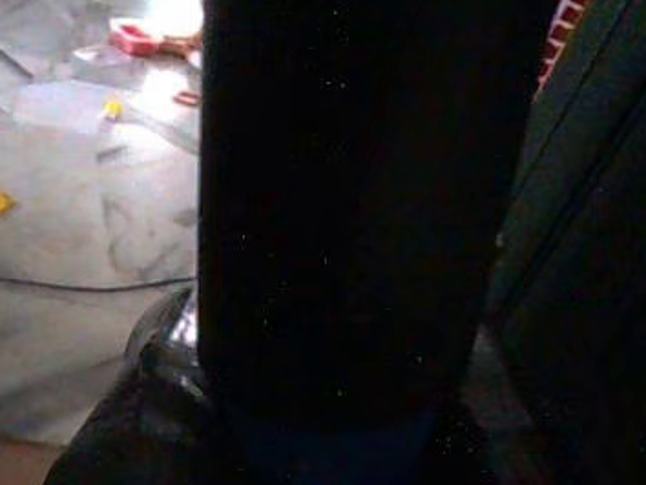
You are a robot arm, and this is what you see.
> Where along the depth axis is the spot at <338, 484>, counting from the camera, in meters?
0.066
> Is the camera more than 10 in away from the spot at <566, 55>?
Yes.
